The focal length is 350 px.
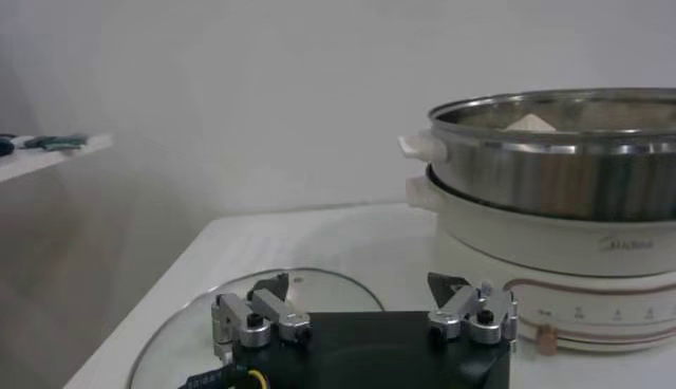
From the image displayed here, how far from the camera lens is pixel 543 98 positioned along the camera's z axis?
49.0 centimetres

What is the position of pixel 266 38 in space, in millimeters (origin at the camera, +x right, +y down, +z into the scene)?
(-131, -296, 636)

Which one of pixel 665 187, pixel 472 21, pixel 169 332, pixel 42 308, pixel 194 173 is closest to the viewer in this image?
pixel 665 187

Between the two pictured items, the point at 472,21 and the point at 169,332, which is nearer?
the point at 169,332

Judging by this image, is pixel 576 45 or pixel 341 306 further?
pixel 576 45

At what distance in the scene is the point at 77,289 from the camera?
0.86m

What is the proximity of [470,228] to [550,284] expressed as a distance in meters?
0.09

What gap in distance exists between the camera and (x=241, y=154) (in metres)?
0.72

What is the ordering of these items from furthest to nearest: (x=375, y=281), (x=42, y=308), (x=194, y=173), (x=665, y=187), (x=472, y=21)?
(x=42, y=308) → (x=194, y=173) → (x=472, y=21) → (x=375, y=281) → (x=665, y=187)

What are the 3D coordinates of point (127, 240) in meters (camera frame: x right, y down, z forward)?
(-0.491, 0.093, 0.805)

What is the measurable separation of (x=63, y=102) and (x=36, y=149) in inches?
9.45

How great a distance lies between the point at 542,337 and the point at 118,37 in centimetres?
80.5

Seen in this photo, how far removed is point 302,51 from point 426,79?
9.31 inches

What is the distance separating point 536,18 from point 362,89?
0.33 metres

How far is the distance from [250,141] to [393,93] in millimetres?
299

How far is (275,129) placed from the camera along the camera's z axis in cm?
69.9

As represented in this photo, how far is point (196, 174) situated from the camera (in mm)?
741

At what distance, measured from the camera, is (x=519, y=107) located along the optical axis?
0.49m

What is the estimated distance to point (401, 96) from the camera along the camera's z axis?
26.25 inches

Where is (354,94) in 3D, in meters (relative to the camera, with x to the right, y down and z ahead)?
(0.031, -0.202, 0.669)

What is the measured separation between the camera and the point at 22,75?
2.209ft

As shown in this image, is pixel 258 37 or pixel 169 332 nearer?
pixel 169 332

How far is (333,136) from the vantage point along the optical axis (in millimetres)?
702
